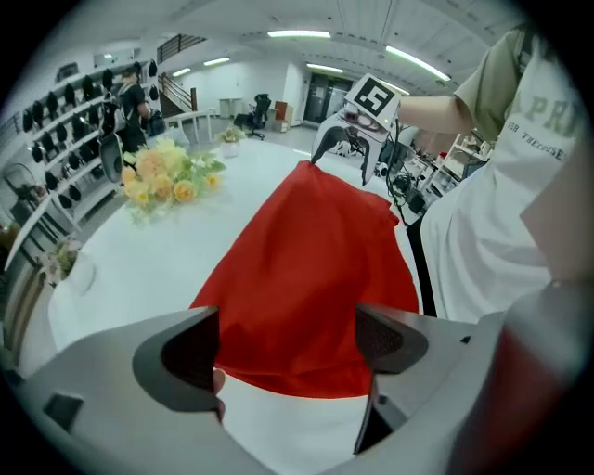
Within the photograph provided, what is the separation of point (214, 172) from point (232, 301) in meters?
0.256

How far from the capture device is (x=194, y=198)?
0.740 ft

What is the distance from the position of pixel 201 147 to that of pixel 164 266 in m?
3.683

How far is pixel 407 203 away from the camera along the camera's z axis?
7.263ft

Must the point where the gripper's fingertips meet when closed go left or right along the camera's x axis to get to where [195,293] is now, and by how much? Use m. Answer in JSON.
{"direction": "left", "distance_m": 0.123}

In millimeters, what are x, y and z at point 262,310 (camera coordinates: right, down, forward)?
(-29, 67, 119)

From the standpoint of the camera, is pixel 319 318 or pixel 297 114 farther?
pixel 297 114

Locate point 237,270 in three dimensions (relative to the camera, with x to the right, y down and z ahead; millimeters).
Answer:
(-60, 35, 140)

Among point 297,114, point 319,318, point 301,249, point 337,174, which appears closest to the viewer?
point 319,318

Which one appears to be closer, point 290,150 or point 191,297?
point 191,297

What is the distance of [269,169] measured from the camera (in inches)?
13.60

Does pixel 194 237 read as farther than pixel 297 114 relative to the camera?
No

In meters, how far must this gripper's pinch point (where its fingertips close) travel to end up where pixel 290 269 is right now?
0.046

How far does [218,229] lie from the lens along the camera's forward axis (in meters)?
0.198

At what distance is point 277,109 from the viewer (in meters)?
3.684

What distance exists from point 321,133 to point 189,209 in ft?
0.973

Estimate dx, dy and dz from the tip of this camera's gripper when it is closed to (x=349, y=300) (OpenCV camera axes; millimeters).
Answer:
(53, 16, 31)

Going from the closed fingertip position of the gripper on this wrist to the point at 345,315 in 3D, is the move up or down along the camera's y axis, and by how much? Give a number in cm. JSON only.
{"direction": "down", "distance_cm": 2.9}

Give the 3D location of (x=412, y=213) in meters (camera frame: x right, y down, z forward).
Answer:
(2.172, -0.437, 2.100)

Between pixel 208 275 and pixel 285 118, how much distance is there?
18.165 feet

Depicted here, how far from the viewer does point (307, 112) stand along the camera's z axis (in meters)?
5.369

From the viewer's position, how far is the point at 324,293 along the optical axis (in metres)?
0.136

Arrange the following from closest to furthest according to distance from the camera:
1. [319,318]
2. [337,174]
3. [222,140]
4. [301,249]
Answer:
[319,318]
[301,249]
[222,140]
[337,174]

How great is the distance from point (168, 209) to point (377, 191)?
527mm

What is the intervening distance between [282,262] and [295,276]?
2.3cm

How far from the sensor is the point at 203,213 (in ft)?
0.694

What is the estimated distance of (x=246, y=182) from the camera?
11.36 inches
